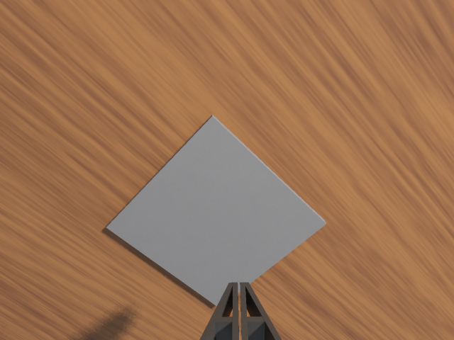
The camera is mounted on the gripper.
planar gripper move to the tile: left by 0.013 meters, up by 0.005 meters
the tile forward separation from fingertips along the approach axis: 0.060 meters
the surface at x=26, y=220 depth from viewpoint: 0.192 meters
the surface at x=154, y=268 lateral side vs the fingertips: left
